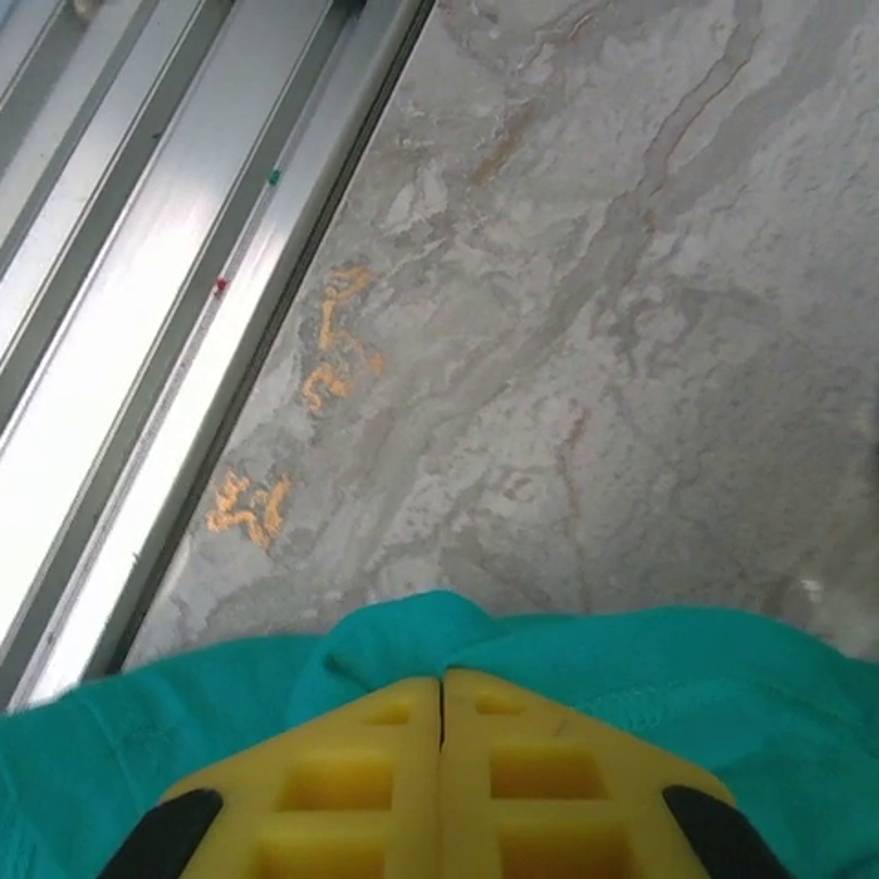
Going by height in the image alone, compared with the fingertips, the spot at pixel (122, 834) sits lower.
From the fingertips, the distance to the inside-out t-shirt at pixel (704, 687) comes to 75 millimetres.
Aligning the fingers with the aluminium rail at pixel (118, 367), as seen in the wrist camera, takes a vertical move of 17 millimetres up.
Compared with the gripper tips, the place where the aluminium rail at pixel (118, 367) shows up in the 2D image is higher.
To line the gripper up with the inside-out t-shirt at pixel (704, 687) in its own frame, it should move 54 millimetres right and 34 millimetres down.
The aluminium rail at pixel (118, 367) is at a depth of 164 millimetres.
